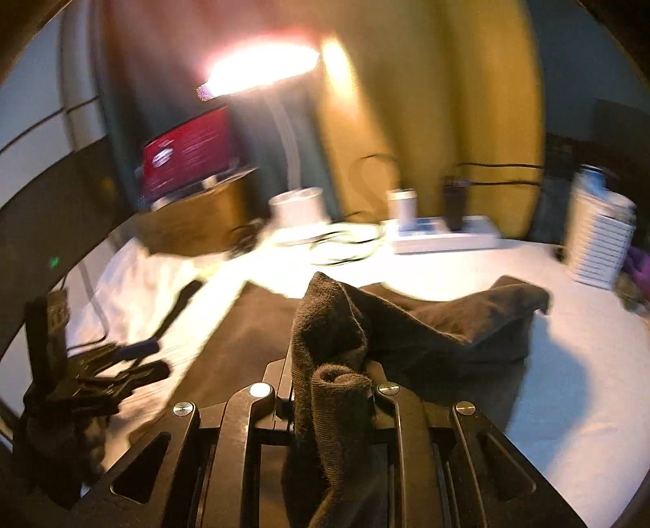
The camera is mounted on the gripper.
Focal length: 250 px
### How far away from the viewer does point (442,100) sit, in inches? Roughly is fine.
Roughly 10 in

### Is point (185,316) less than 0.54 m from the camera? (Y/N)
Y

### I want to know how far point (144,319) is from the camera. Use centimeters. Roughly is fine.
Roughly 33 cm

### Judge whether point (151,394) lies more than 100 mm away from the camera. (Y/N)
Y

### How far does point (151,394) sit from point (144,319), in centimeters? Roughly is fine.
Roughly 14 cm

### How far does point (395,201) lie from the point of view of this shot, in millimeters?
Roughly 350 mm

